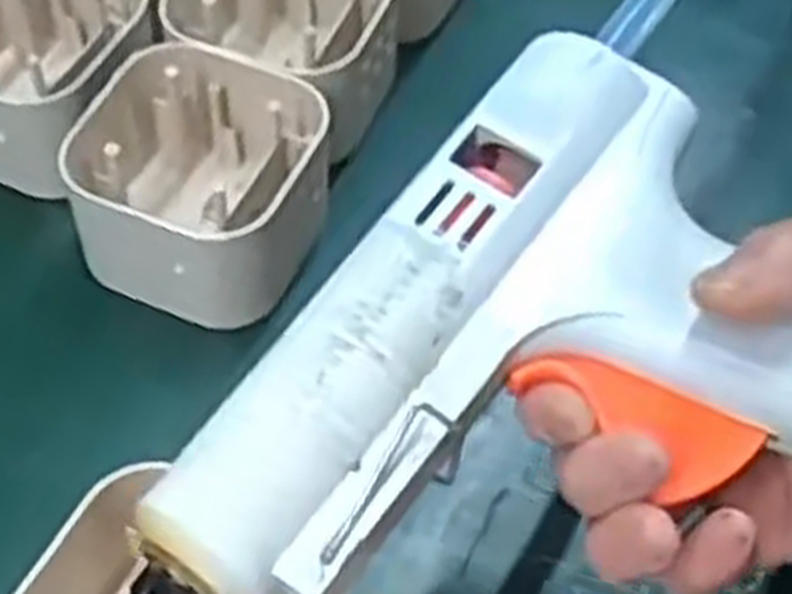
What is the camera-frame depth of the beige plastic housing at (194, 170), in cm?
51.2
